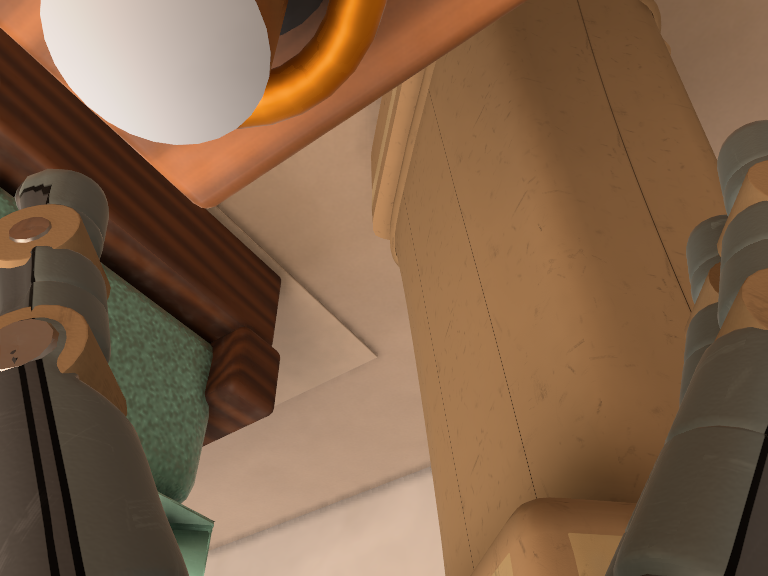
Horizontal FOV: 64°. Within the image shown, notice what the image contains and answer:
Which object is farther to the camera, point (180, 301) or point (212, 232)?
point (212, 232)

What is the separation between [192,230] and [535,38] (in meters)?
0.77

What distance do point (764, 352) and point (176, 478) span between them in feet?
3.40

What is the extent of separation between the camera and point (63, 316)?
0.274 ft

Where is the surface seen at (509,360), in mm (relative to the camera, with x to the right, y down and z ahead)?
(103, 59, 504)

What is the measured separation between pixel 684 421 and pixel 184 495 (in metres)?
1.05

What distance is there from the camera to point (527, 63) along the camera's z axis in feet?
2.10

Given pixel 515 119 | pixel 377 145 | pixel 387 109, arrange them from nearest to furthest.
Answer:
pixel 515 119, pixel 387 109, pixel 377 145

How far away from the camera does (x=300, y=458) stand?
1940mm

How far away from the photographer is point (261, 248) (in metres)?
1.35

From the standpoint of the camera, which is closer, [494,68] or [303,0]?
[303,0]

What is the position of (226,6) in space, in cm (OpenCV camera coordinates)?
(-3.8, -6.9, 15.0)

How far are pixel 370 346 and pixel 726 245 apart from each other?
4.974ft

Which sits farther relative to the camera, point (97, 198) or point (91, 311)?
point (97, 198)

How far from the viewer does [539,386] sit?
45.8cm

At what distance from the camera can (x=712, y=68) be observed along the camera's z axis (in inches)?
43.79

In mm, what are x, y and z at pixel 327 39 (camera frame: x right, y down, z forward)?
(-20, -90, 223)

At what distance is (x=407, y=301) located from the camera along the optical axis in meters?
0.94

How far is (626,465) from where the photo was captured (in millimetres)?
377

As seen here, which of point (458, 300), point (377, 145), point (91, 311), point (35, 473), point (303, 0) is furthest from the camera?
point (377, 145)

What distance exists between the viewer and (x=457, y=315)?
0.63m

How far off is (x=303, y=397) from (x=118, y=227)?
830 millimetres

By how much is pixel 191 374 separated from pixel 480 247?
703mm
